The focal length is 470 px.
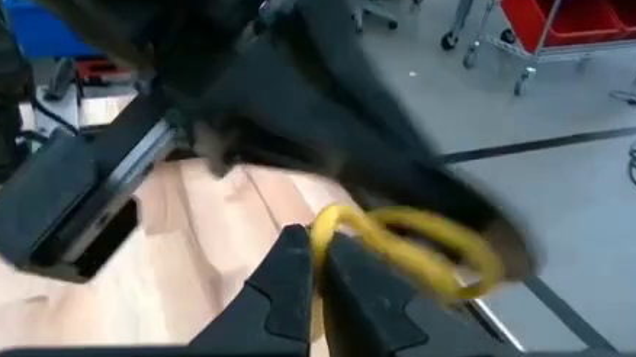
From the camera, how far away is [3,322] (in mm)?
344

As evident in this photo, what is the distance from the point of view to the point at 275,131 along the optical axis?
5.21 inches

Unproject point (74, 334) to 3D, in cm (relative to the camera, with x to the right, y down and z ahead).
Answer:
(-18.8, 12.1, 34.8)

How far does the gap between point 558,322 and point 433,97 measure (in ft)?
4.851

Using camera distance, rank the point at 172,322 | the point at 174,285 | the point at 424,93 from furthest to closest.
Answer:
the point at 424,93 → the point at 174,285 → the point at 172,322

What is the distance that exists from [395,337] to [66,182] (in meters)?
0.090

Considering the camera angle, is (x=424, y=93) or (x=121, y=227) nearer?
(x=121, y=227)

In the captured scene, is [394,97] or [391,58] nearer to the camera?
[394,97]

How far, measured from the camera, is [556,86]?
2992 mm

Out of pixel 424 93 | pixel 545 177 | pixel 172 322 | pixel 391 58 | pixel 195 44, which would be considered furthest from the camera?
pixel 391 58

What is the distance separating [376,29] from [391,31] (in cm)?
10.6

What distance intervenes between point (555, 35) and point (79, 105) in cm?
277.9

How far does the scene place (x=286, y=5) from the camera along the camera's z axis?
0.135m

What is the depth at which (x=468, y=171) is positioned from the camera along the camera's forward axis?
2.091 m

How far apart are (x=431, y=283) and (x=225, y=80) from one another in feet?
0.261

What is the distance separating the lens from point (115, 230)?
5.29 inches

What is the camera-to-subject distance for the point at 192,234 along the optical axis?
45.4 centimetres

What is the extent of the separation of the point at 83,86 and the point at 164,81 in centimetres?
60.3

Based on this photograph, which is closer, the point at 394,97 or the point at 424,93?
the point at 394,97

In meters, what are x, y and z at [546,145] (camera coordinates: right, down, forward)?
(1.090, -0.159, 2.363)

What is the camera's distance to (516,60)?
3.257m

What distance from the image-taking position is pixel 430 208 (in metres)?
0.143

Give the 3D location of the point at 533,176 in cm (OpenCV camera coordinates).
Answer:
(92.5, -1.1, 212.6)
